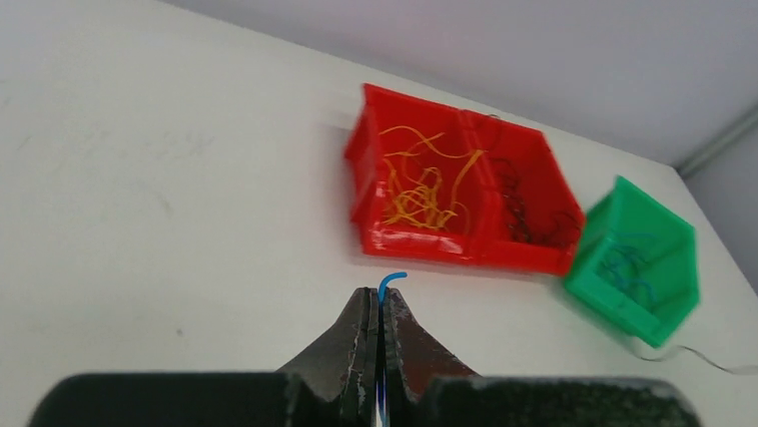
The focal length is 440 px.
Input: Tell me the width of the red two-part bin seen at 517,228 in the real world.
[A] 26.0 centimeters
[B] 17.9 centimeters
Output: [A] 26.0 centimeters
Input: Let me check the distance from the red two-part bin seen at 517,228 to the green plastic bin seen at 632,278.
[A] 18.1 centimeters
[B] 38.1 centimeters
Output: [A] 18.1 centimeters
